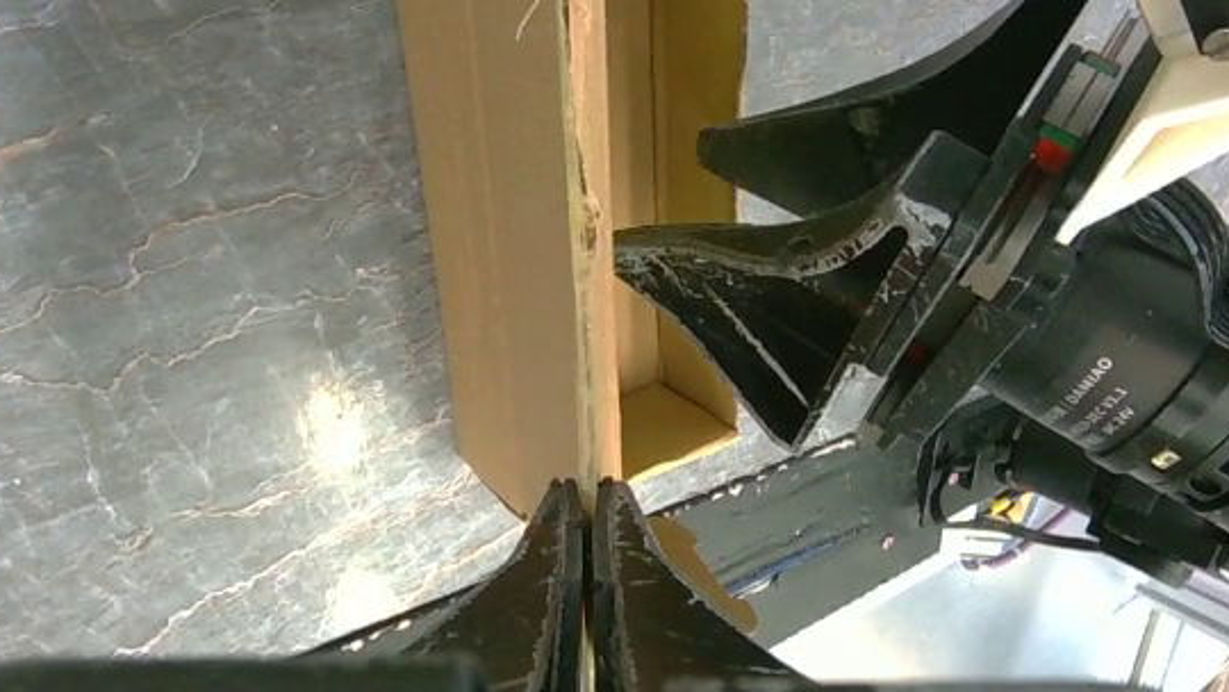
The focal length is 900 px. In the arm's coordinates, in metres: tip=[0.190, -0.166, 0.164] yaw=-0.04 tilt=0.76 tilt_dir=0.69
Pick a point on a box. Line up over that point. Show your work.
Box: pixel (474, 178)
Where the gripper would land: (288, 290)
Offset right in the picture ≈ 0.044 m
Offset up in the picture ≈ 0.034 m
Picture right, in the arm's axes = (cos(yaw), sin(yaw)) = (cos(-0.04), sin(-0.04)) = (0.999, -0.040)
Picture up, in the arm's axes = (-sin(yaw), cos(yaw)) = (0.040, 0.999)
Move = offset right * picture right + offset up * picture up = 0.044 * (0.999, -0.040) + 0.034 * (0.040, 0.999) = (0.045, 0.032) m
New position = tip + move = (0.190, -0.166) + (0.045, 0.032) = (0.235, -0.134) m
Length of the move = sqrt(0.045^2 + 0.032^2) = 0.055 m
Lined up already (within 0.02 m)? 0.055 >= 0.02, so no
